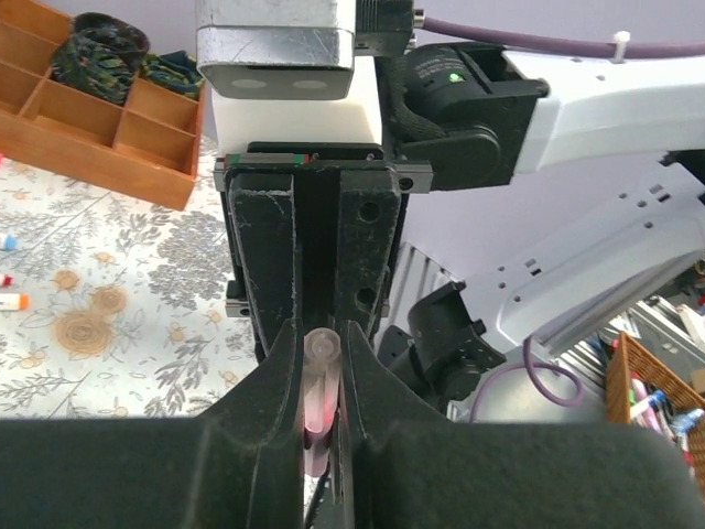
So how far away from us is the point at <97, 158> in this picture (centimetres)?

47.3

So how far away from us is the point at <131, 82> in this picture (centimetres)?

56.0

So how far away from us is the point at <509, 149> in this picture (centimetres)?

25.7

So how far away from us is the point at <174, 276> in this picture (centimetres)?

47.3

